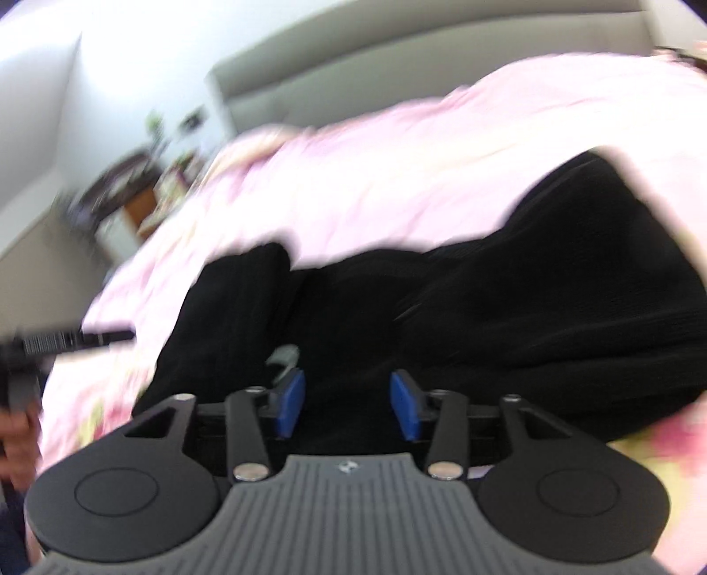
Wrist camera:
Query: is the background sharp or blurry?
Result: it's fairly blurry, especially toward the left and right edges.
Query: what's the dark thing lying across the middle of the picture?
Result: a crumpled black cloth or garment
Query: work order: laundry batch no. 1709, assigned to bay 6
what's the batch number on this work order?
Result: 1709
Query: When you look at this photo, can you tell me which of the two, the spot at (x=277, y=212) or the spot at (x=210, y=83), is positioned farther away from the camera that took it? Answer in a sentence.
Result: My answer is the spot at (x=210, y=83).
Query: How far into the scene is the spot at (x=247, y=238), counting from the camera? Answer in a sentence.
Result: The depth is 578 mm.
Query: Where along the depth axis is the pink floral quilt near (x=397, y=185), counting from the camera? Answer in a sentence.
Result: It's about 507 mm away.
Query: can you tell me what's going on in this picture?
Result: a gripper is in front of a bed with a crumpled black piece of fabric lying on colorful bedding, and part of a hand and another dark device show at the left edge.
